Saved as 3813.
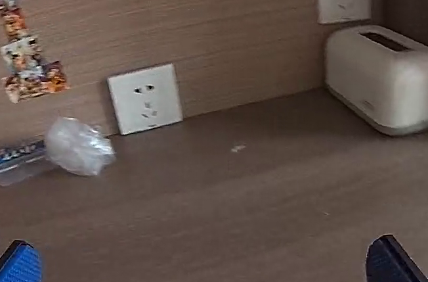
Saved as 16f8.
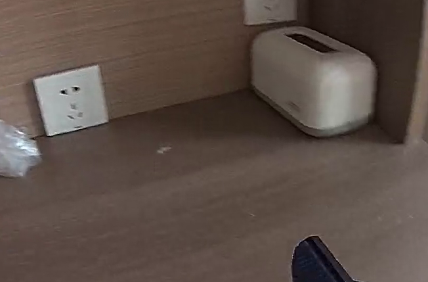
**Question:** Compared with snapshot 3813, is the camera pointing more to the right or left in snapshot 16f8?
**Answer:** Right.

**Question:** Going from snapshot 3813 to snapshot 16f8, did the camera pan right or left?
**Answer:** Right.

